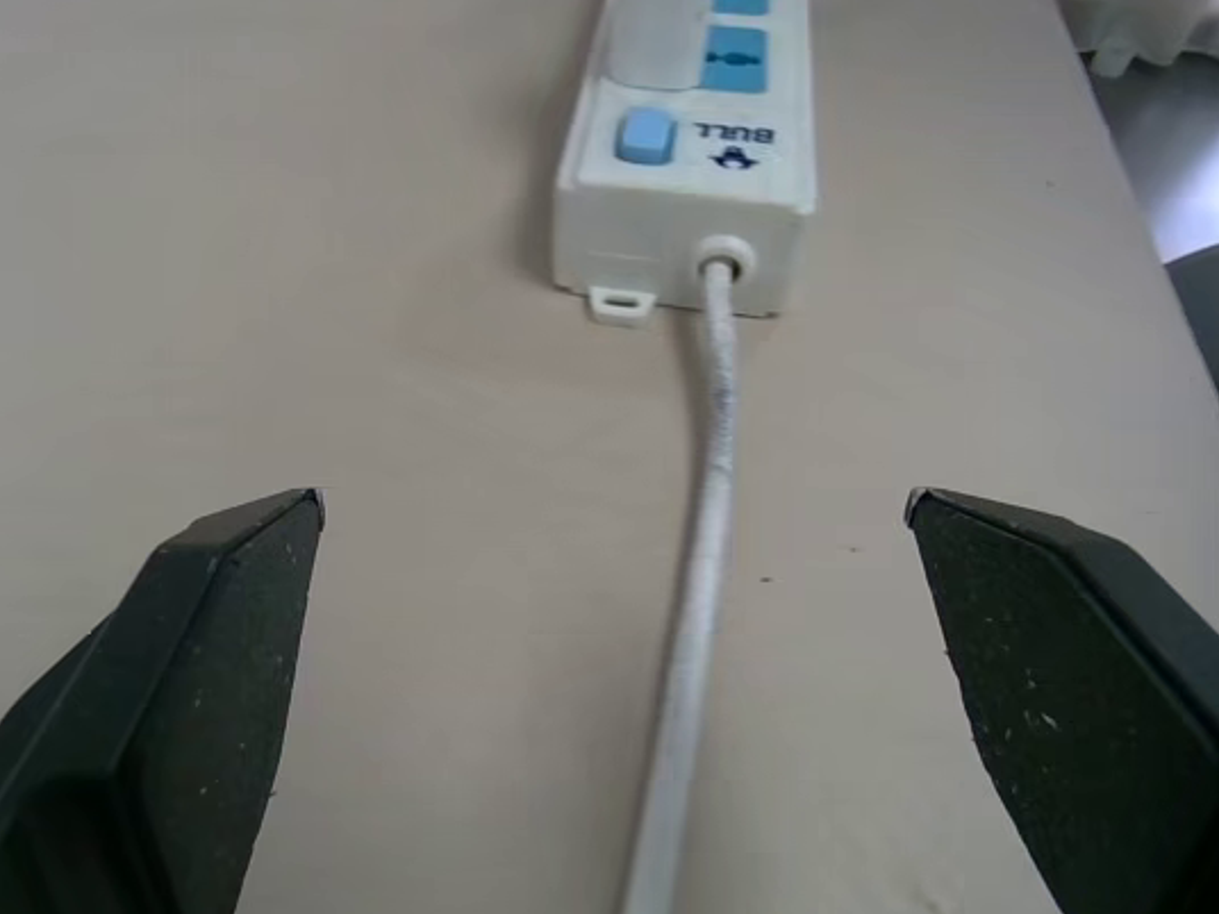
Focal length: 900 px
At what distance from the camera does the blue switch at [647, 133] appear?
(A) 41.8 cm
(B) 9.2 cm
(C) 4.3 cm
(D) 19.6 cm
D
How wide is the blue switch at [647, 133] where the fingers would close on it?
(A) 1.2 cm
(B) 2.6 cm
A
